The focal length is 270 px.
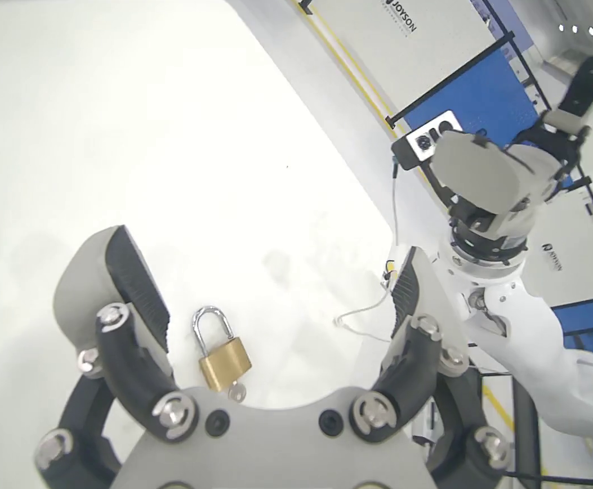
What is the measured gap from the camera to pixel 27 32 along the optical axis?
0.712 ft

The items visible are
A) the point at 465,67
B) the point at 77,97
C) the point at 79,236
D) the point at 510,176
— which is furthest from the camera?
the point at 465,67

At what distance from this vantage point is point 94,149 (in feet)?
0.77

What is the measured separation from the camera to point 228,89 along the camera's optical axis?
38.4 centimetres

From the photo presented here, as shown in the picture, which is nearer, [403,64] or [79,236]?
[79,236]

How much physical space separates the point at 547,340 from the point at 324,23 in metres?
2.86

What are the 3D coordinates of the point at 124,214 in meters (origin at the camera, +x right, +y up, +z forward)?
(-0.161, 0.028, 0.240)

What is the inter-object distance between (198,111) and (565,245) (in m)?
3.64

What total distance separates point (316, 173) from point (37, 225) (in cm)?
38.4

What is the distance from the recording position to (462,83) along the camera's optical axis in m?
2.14

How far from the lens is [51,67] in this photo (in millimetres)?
227

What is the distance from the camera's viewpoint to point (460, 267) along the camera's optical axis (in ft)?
0.93

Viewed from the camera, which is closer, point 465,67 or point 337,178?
point 337,178

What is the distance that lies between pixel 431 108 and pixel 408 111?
185 mm

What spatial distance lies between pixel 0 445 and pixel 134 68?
36.5 centimetres

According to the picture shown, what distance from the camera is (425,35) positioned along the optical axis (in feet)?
6.74

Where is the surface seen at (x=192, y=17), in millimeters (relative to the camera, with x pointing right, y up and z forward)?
(-158, 346, 377)

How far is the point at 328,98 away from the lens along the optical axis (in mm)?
2041

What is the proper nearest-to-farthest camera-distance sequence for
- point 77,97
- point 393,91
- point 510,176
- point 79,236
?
point 510,176 → point 79,236 → point 77,97 → point 393,91

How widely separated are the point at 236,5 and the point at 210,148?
1994 mm

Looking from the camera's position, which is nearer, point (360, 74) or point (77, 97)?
point (77, 97)

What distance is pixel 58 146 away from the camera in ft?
0.71

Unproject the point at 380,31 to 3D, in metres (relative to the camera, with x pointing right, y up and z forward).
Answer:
(0.709, 1.776, 2.164)
